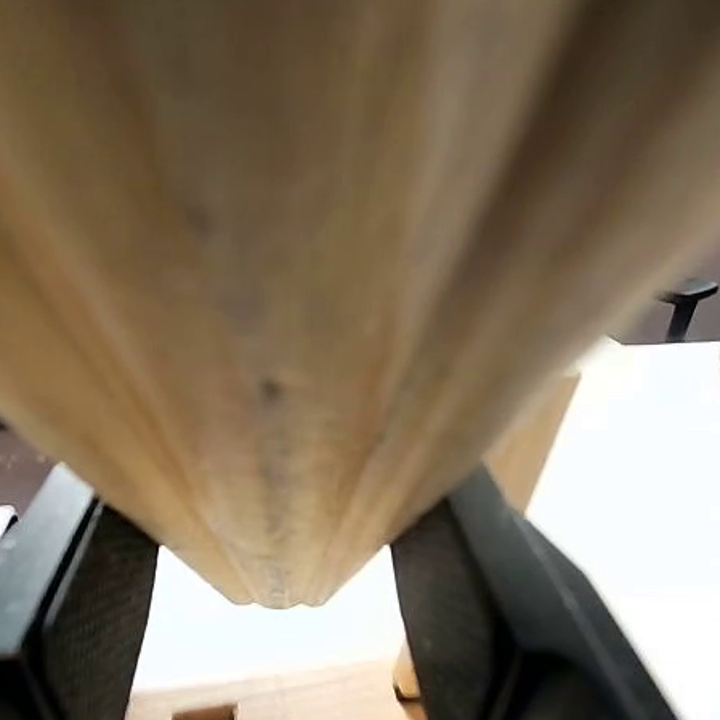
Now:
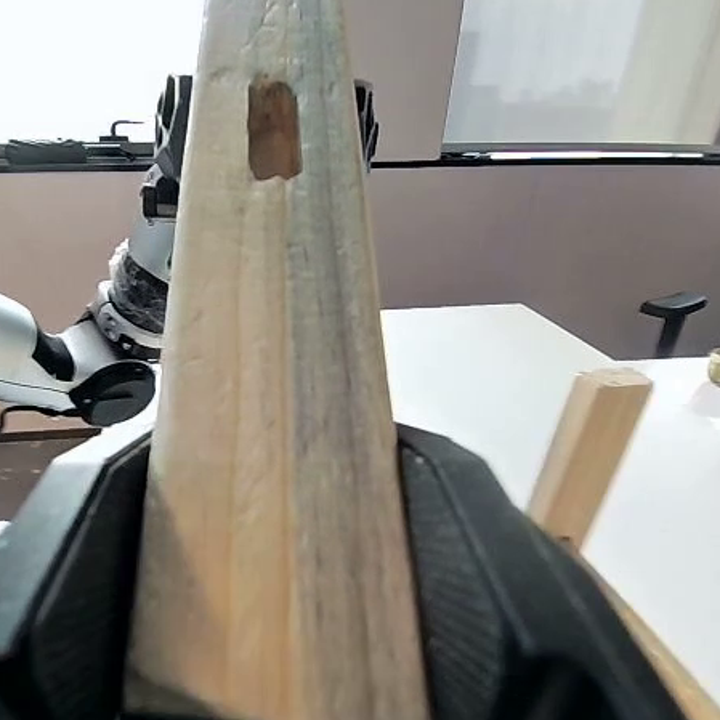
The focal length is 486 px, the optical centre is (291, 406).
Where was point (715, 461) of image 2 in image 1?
out of view
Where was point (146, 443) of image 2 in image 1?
moved
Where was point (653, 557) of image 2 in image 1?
[661, 545]
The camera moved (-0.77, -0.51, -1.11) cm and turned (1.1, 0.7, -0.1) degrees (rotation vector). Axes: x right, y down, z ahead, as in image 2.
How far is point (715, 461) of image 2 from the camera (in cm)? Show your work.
Match in image 1: out of view, so can't triangulate
Depth ≈ 55.4 cm
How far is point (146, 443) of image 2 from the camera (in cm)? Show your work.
Match in image 1: it moved, so can't triangulate
Depth ≈ 8.1 cm
